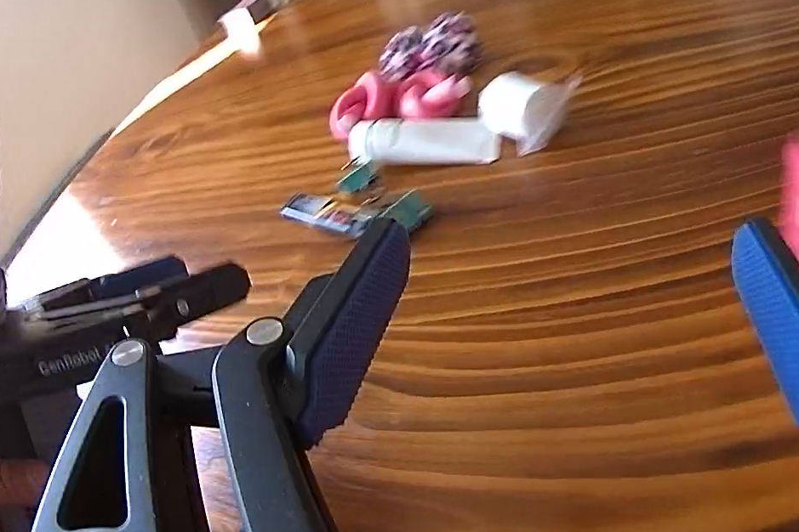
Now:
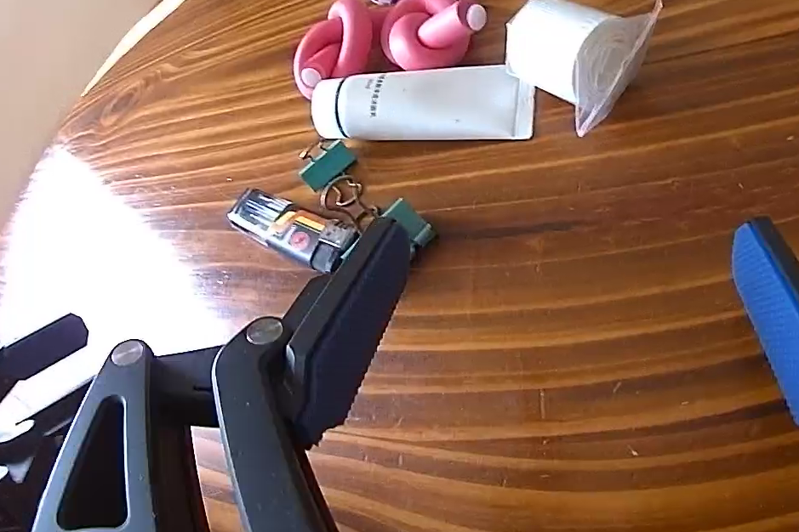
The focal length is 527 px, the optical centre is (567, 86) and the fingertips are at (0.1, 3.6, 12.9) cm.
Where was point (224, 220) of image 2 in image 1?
[274, 215]
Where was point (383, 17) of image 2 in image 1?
[397, 86]
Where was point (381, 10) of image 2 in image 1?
[394, 82]
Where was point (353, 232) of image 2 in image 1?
[375, 215]
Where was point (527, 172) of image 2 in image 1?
[488, 180]
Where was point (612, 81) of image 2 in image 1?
[545, 122]
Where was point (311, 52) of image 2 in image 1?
[344, 107]
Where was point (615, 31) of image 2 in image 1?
[552, 92]
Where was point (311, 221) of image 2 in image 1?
[349, 207]
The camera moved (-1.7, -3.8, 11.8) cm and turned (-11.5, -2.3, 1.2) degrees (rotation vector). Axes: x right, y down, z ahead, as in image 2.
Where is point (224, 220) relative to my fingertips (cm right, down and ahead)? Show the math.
Same point in image 1: (274, 215)
Lens distortion: large, but it has little effect on this depth
Without the rotation = (274, 215) rotated by (11.5, 2.3, -1.2) degrees = (311, 111)
Parallax in y = 111 - 220 = -109 px
Pixels from centre = 111 - 86 = 25 px
Depth = (focal length * move down - pixels from centre * move ahead) / parallax = (527 * (-3.8) - 25 * 11.8) / (-109) = (-2002.6 - 295) / (-109) = -2297.6 / (-109) = 21.1 cm
Right of the camera: about -16.8 cm
Down from the camera: about 6.6 cm
Offset = (right, down, depth) - fingertips = (-16.8, 6.6, 21.1) - (0.1, 3.6, 12.9) = (-16.9, 3.0, 8.2) cm
Is that point where the fingertips would close? no
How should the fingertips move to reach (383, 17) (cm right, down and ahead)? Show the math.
Same point in image 1: (397, 86)
Lens distortion: too large to triangulate
Depth: about 27.1 cm
Right of the camera: about -10.0 cm
Down from the camera: about -3.7 cm
Offset = (right, down, depth) - fingertips = (-10.0, -3.7, 27.1) - (0.1, 3.6, 12.9) = (-10.1, -7.3, 14.2) cm
Is that point where the fingertips would close? no
